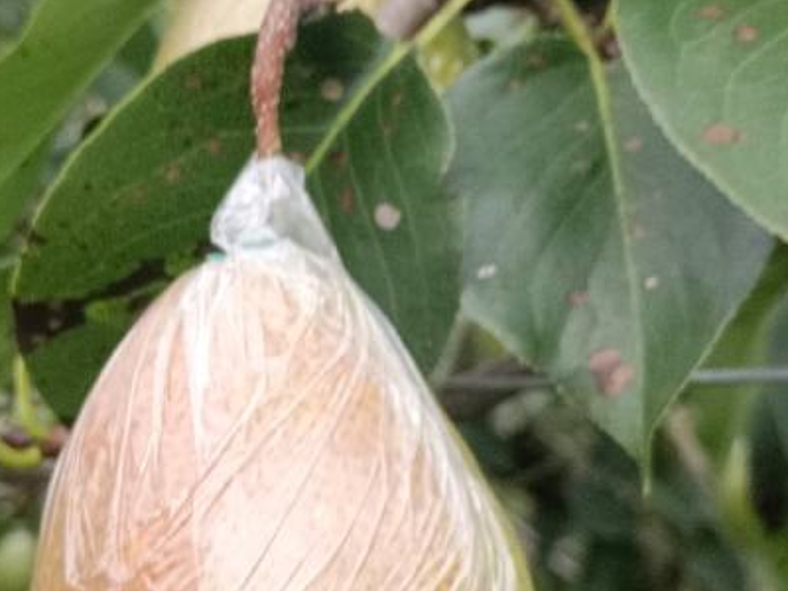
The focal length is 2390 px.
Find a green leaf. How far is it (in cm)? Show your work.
Position in the image: (194, 170)
Edges: (16, 272), (446, 134)
Span in the image = sqrt((446 - 16)**2 + (272 - 134)**2) = 452 px
Actual span ~ 7.3 cm
Depth = focal length * actual span / span in the image = 2390 * 7.3 / 452 = 38.6 cm
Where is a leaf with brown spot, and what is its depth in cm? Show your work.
Position in the image: (591, 237)
Edges: (501, 52), (670, 402)
Span in the image = sqrt((670 - 501)**2 + (402 - 52)**2) = 389 px
Actual span ~ 6.5 cm
Depth = focal length * actual span / span in the image = 2390 * 6.5 / 389 = 39.9 cm
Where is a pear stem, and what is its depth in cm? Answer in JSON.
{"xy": [278, 54], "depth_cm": 33.9}
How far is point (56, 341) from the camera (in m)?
0.40
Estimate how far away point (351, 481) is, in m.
0.34
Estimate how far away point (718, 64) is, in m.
0.37
